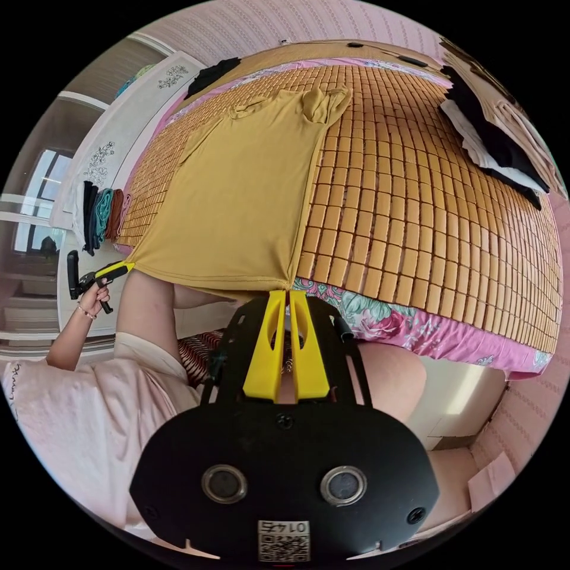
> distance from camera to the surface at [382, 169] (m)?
It's about 0.203m away.
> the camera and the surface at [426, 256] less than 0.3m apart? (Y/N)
Y.
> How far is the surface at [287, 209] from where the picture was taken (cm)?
Close to 25.5cm.
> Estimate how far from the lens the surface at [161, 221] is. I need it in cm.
37.9cm from the camera.
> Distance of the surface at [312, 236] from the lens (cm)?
Maybe 24.1cm.
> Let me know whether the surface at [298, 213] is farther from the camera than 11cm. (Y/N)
Y.
